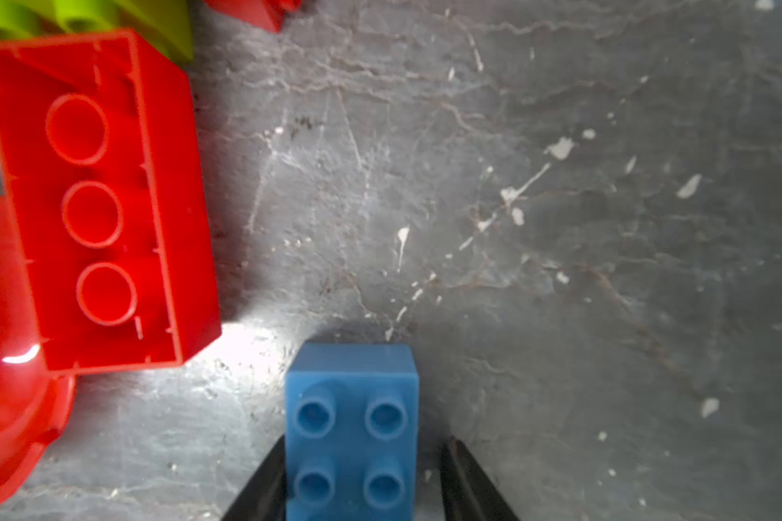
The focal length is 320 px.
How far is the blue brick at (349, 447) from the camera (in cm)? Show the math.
Actual span ~ 3.0 cm
Opposite edges: (286, 447), (415, 447)
Span in the image = 415 - 286 = 129 px
Distance = focal length * actual span / span in the image = 320 * 3.0 / 129 = 7.4 cm
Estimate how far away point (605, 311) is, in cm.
9.2
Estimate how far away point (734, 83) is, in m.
0.08
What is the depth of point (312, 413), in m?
0.07
